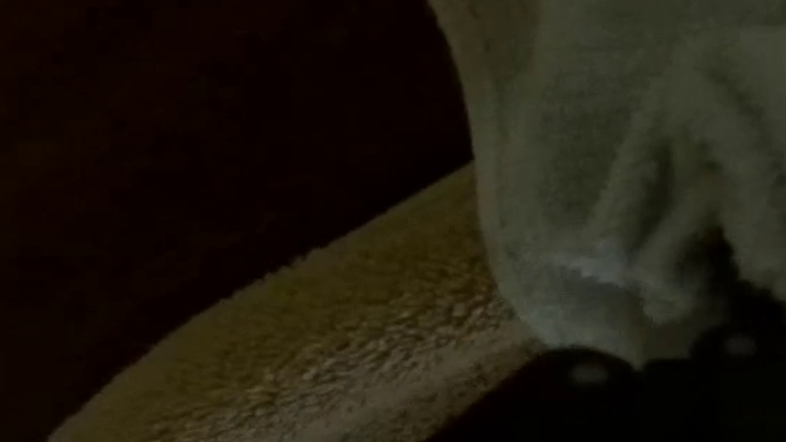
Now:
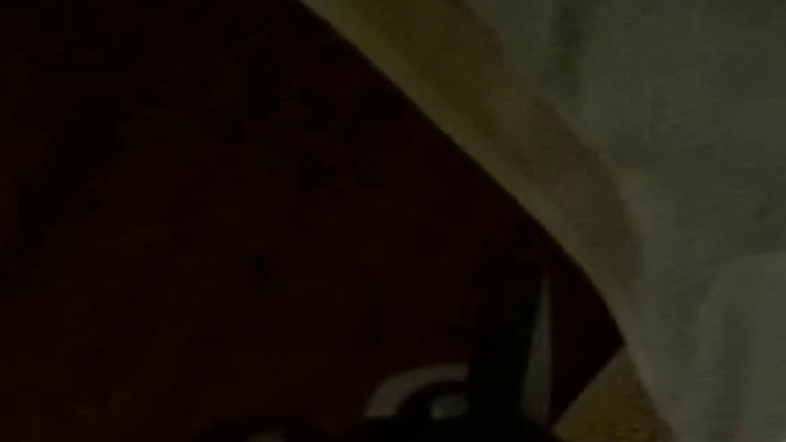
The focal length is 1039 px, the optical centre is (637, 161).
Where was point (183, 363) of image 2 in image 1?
out of view
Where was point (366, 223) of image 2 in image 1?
out of view
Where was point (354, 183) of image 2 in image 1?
out of view
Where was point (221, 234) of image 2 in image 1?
out of view
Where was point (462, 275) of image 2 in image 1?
out of view
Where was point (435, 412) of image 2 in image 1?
on the gripper
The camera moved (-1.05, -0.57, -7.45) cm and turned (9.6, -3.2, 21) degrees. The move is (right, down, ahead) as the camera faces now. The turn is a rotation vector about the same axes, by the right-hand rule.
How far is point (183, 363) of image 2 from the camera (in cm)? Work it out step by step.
Same point in image 1: out of view, so can't triangulate
Estimated depth: about 28.6 cm
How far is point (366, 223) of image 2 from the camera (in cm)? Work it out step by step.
Same point in image 1: out of view, so can't triangulate
Estimated depth: about 26.8 cm
